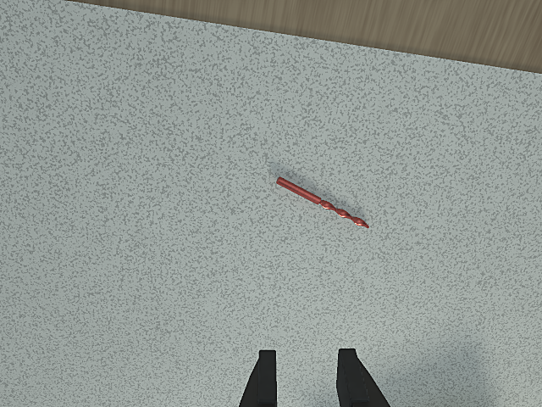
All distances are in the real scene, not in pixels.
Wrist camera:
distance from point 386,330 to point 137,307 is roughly 14.3 centimeters
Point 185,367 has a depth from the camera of 22.0 centimeters.
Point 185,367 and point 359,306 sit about 11.0 centimeters from each other.
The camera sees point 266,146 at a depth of 16.9 centimeters.
